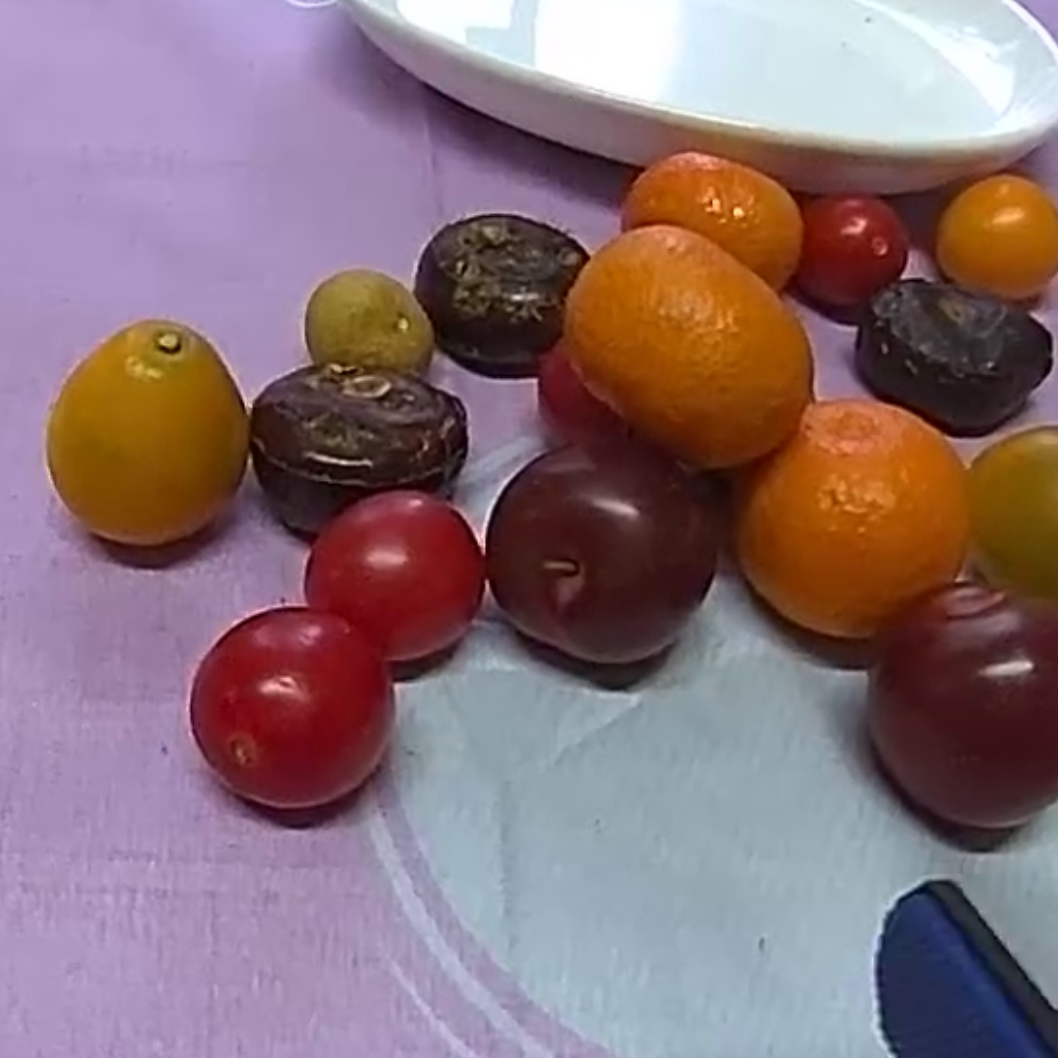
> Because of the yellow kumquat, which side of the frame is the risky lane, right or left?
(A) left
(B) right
(A)
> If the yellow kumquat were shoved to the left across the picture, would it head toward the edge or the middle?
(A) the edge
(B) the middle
(A)
